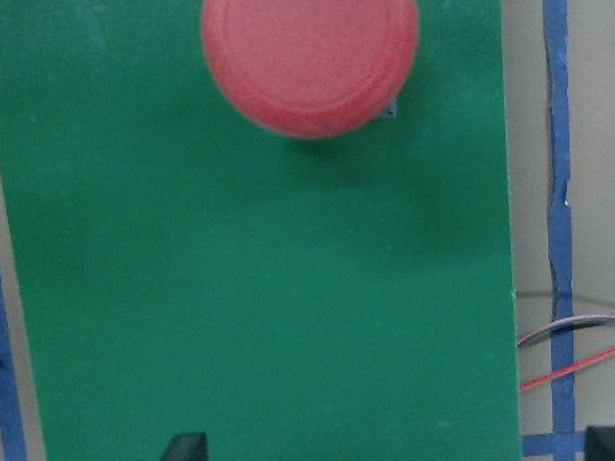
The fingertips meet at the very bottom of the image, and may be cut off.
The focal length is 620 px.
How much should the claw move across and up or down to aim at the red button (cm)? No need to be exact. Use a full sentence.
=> To line the gripper up with the red button, it should move 2 cm to the left and 11 cm up.
